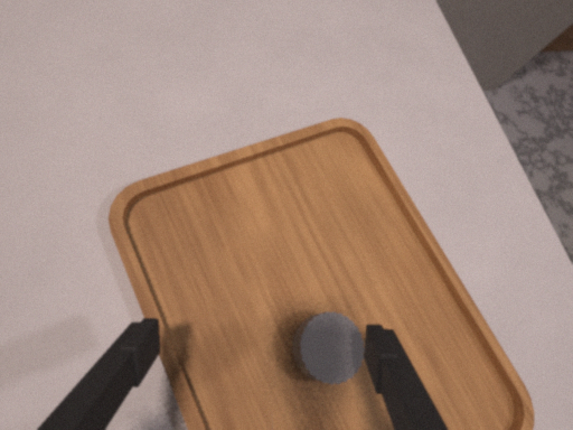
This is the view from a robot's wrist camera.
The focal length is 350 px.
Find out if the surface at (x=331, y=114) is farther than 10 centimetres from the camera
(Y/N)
Y

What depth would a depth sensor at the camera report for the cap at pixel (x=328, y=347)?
18.3 centimetres

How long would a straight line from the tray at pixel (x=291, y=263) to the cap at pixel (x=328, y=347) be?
5.3 centimetres

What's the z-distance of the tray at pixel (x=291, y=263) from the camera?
21.1 centimetres

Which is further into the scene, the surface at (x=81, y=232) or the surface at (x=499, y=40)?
the surface at (x=499, y=40)

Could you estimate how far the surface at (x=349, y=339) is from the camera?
18.7 centimetres

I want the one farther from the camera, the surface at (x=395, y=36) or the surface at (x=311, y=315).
the surface at (x=395, y=36)

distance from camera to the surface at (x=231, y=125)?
23.8 centimetres

